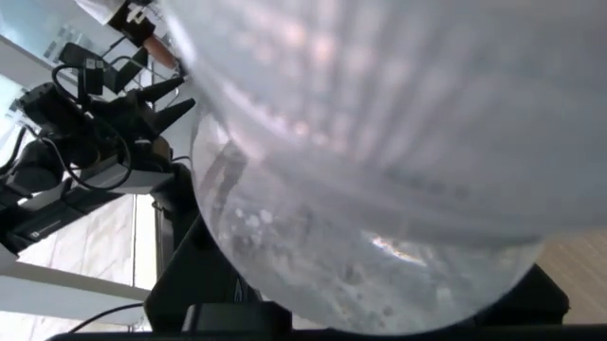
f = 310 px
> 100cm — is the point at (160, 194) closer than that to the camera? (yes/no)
Yes
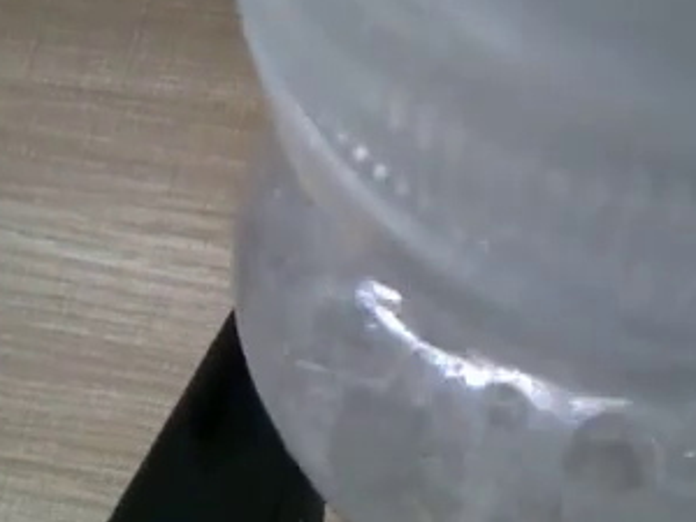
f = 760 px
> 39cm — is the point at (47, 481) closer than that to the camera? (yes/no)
Yes
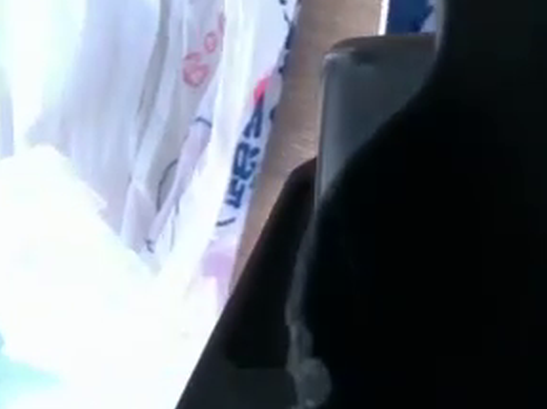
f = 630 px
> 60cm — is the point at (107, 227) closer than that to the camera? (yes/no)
Yes
